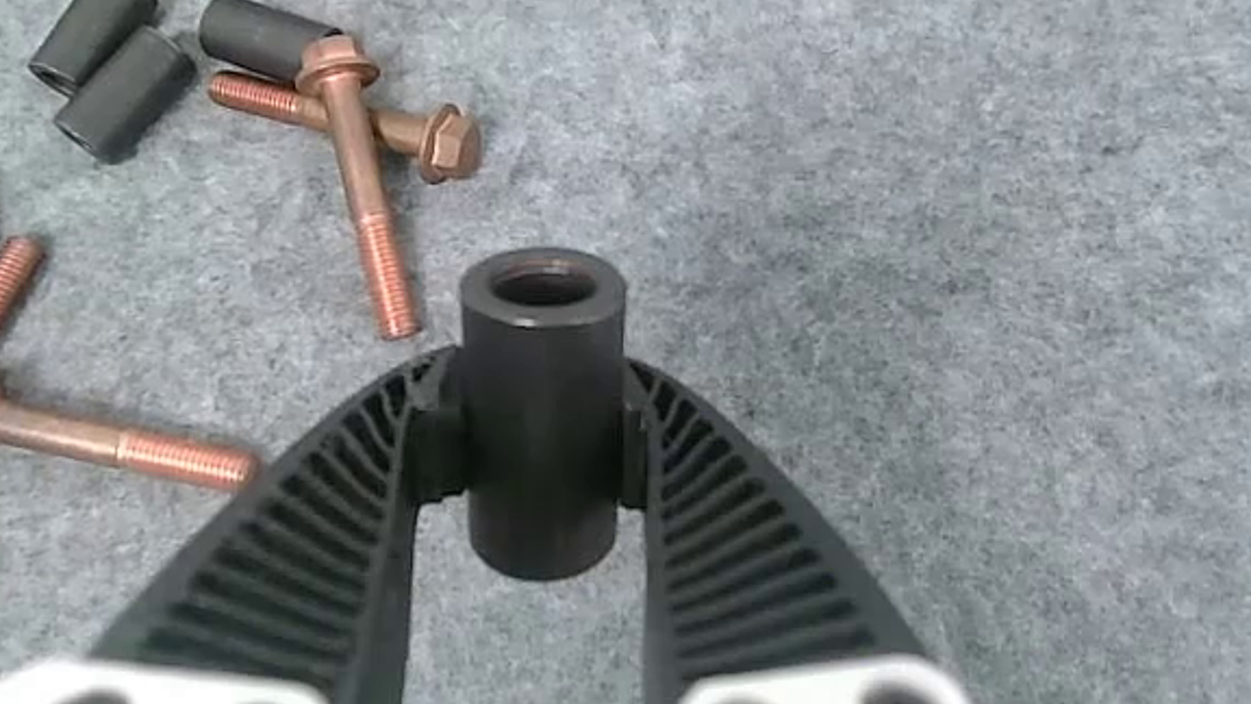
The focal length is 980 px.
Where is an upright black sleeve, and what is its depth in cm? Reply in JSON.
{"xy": [541, 398], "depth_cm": 11.7}
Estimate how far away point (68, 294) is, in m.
0.245
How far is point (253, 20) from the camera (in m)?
0.254
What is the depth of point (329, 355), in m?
0.236
